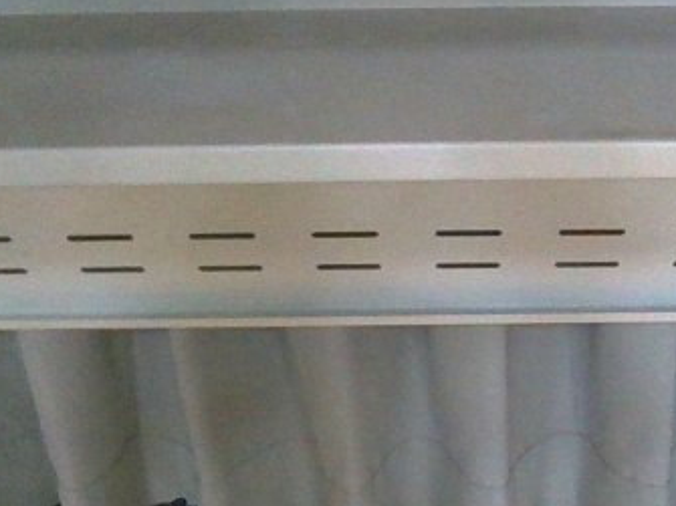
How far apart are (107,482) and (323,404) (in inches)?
8.70

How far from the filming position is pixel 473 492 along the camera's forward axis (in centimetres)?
71.4

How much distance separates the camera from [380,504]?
74.0 centimetres

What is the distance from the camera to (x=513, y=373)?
0.71m

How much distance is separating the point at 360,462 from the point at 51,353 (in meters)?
0.28

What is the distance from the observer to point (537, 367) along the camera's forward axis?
70.8 cm

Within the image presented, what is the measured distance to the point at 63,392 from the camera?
2.376 feet

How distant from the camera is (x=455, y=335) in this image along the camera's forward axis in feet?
2.21

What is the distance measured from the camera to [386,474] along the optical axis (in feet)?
2.47

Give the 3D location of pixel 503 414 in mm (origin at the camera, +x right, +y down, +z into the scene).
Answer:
(146, 143, 692)

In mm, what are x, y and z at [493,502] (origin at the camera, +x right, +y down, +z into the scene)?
(141, 228, 706)

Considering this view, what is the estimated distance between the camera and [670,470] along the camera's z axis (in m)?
0.73

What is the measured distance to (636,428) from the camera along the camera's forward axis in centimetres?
67.5

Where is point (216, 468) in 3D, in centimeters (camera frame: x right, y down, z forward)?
(-10.9, 19.6, 73.1)
